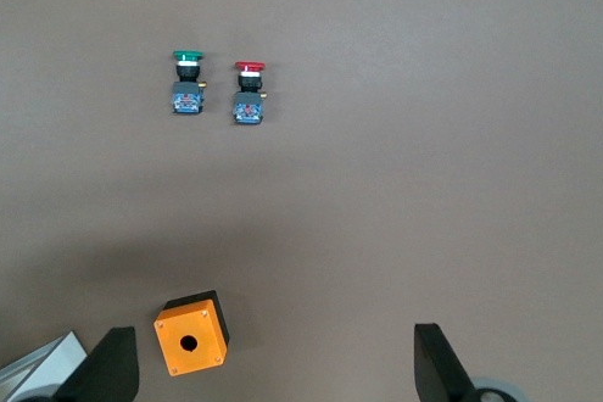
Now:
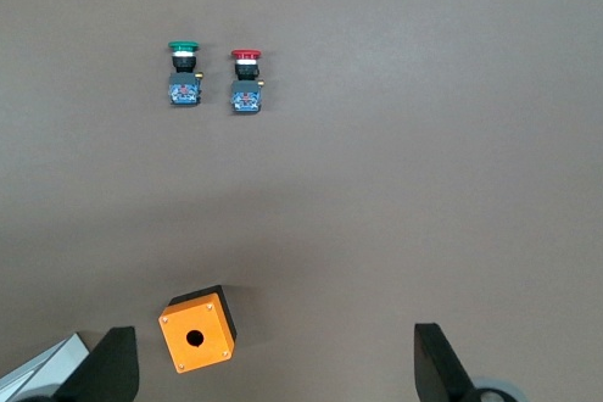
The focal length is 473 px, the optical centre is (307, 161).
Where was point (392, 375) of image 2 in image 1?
[381, 384]
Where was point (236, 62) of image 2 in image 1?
[240, 74]
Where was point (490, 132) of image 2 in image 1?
[488, 152]
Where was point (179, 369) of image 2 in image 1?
[172, 373]
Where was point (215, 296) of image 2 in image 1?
[209, 302]
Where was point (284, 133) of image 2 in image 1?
[284, 145]
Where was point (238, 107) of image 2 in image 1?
[239, 118]
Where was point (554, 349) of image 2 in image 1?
[540, 364]
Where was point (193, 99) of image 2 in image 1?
[195, 108]
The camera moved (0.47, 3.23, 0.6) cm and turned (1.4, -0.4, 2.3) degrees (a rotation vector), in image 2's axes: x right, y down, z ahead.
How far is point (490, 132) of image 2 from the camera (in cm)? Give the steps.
Match in image 1: (488, 152)
Lens distortion: small
Without the rotation = (488, 152) rotated by (-1.4, 0.4, -2.3) degrees = (491, 156)
Shift in y = 156 - 132 = 24 px
Pixels from centre = 156 - 161 = -5 px
Depth = (focal length × move down - pixels from centre × move ahead) / shift = (473 × 3.23 - (-5) × 0.6) / 24 = (1527.79 - (-3)) / 24 = 1530.79 / 24 = 63.8 cm
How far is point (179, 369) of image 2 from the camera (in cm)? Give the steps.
Match in image 1: (172, 373)
Lens distortion: small
Without the rotation = (172, 373) rotated by (-1.4, 0.4, -2.3) degrees = (183, 392)
Shift in y = 392 - 369 = 23 px
Pixels from centre = 392 - 161 = 231 px
Depth = (focal length × move down - pixels from centre × move ahead) / shift = (473 × 3.23 - 231 × 0.6) / 23 = (1527.79 - 138.6) / 23 = 1389.19 / 23 = 60.4 cm
